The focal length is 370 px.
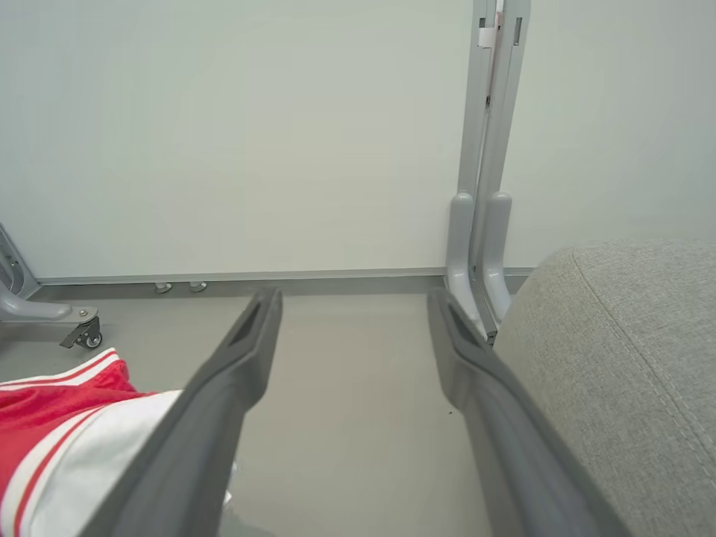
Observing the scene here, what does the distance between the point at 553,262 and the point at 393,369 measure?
36.3 cm

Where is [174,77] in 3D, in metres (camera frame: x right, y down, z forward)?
(-0.296, -0.307, 0.567)

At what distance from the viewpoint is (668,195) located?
643 millimetres

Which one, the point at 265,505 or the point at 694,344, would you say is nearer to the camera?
the point at 694,344

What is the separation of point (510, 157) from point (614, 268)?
386 mm

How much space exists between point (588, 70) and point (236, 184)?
0.593m

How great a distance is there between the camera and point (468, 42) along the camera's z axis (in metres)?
0.538

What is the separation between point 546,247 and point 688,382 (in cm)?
54.8

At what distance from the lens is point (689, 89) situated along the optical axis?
1.810ft

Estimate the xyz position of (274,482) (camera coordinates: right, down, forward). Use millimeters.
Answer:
(-113, 289, 487)

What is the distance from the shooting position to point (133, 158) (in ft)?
2.100

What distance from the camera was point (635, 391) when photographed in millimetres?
215

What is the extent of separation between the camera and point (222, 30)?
0.531 metres

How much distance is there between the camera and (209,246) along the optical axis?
73.8 centimetres

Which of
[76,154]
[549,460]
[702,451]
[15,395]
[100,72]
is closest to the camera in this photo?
[549,460]

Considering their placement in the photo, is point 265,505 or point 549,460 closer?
point 549,460

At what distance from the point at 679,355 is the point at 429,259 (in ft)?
1.749

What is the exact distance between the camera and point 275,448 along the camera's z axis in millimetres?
527

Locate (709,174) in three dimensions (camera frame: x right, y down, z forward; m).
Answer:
(0.590, -0.158, 0.620)

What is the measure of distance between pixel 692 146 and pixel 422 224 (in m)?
0.447

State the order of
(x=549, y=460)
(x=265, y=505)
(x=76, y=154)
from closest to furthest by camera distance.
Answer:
(x=549, y=460) < (x=265, y=505) < (x=76, y=154)

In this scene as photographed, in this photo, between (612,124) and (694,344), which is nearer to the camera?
(694,344)

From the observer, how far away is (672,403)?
197mm
